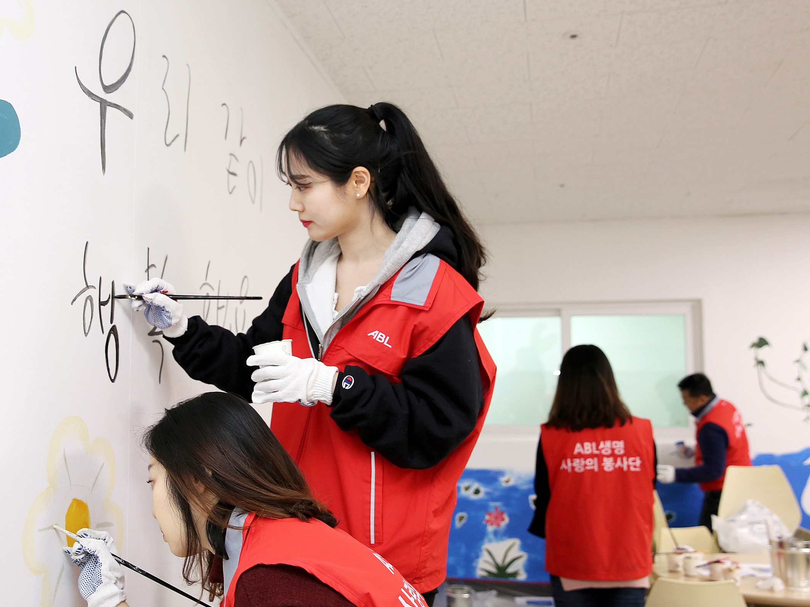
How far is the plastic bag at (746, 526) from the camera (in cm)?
371.5
